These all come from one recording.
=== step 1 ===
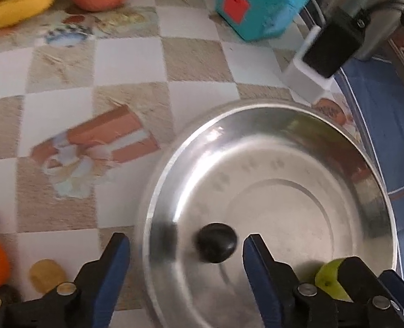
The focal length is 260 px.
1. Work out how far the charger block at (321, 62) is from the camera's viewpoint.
23.3 centimetres.
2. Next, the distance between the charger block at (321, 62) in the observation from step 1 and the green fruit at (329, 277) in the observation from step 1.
20.0 centimetres.
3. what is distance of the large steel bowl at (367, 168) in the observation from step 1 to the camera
21.7 centimetres.
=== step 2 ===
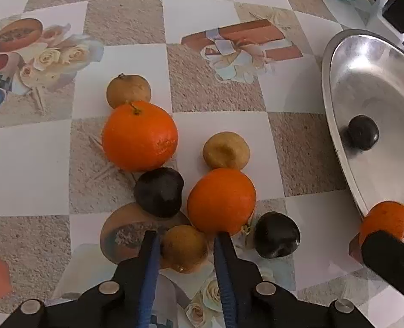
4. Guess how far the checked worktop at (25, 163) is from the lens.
13.8 centimetres.
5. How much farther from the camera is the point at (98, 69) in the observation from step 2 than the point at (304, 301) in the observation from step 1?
9.6 centimetres.
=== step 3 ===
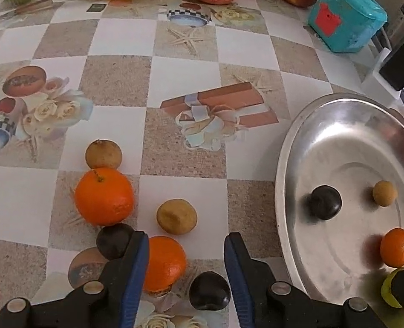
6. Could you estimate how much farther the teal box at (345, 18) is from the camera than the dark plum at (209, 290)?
10.3 centimetres.
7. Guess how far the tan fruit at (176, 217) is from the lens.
16.5 centimetres.
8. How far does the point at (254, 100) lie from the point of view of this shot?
23.9 centimetres.
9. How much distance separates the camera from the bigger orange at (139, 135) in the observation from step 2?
12.3 centimetres.
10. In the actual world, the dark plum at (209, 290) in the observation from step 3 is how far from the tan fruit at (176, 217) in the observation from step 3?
5.2 centimetres.
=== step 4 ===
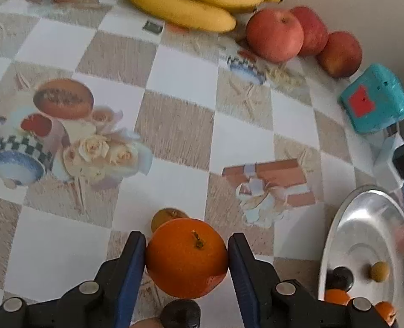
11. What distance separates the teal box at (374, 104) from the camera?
30.0 centimetres.
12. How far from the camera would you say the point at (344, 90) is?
37.6 centimetres.
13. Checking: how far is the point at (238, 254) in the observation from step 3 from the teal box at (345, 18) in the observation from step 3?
31.3 centimetres.
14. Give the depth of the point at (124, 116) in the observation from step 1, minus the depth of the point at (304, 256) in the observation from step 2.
5.4 centimetres.
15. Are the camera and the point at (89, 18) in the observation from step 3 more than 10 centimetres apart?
Yes.
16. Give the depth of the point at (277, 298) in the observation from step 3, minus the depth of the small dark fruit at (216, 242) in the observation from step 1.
-9.7 centimetres.
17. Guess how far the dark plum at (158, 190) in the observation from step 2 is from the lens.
13.3 centimetres.
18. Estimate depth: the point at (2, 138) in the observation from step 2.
13.9 centimetres.
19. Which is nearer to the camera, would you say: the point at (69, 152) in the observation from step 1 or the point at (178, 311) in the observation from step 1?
The point at (178, 311) in the observation from step 1.
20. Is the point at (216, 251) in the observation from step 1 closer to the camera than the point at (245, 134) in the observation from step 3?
Yes.
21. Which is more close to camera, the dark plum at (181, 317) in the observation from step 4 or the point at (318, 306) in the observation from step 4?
The point at (318, 306) in the observation from step 4.
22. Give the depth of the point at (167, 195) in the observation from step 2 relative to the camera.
13.3 centimetres.
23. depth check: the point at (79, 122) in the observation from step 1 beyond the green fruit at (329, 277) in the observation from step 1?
Yes.
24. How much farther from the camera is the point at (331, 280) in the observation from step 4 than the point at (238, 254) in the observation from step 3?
11.3 centimetres.
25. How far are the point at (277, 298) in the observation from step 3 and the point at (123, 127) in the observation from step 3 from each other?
17.6 centimetres.
